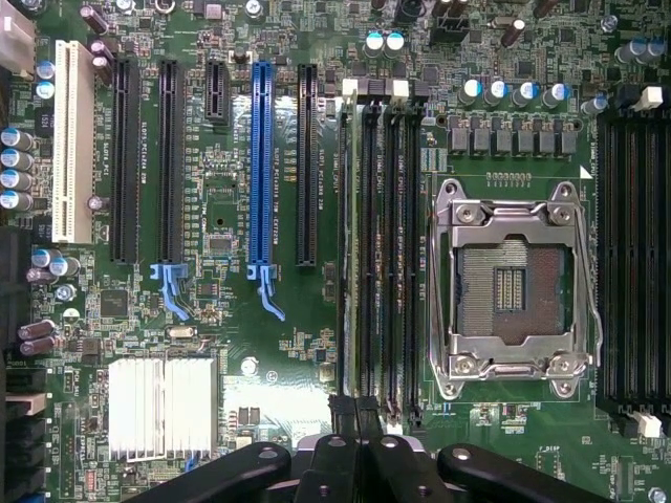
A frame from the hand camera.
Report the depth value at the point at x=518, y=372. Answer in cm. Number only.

19.2

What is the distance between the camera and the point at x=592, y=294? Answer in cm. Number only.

19.5

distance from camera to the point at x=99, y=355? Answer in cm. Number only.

18.7

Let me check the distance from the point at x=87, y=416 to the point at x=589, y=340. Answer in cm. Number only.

23.8

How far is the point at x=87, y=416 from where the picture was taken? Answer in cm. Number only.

18.7

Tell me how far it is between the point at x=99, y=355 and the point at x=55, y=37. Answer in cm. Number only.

14.8

